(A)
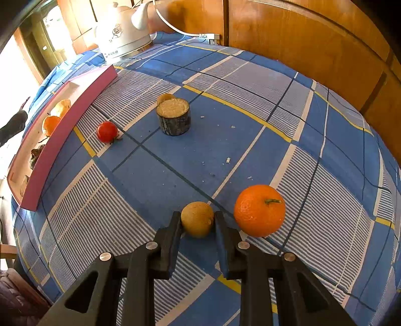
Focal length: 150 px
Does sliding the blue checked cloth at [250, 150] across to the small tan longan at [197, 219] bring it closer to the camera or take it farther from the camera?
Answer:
closer
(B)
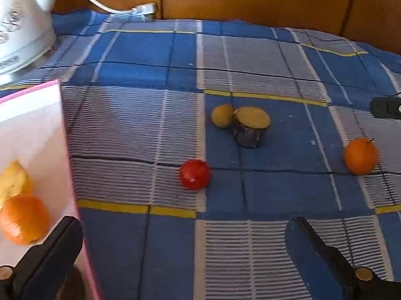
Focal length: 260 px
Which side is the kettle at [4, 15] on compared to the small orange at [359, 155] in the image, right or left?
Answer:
left
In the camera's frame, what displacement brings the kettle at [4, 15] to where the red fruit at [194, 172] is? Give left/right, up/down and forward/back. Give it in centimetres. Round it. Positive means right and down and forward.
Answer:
25, 19, -5
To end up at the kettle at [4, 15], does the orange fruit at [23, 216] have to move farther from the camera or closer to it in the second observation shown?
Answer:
farther
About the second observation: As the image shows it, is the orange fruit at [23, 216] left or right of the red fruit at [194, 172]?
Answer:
left
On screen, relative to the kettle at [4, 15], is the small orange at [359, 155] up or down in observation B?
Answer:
down
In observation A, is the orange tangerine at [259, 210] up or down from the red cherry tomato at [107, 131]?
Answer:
down
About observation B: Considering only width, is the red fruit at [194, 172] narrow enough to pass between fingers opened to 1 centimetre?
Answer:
Nope
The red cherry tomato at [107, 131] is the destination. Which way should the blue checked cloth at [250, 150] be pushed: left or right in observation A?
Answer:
left
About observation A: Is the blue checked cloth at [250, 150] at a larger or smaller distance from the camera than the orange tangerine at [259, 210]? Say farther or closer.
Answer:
farther
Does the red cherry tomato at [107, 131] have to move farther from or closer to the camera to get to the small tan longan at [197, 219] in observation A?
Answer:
closer
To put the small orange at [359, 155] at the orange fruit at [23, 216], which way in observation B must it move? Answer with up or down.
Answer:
down
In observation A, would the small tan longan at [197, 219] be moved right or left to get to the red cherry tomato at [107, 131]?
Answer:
left
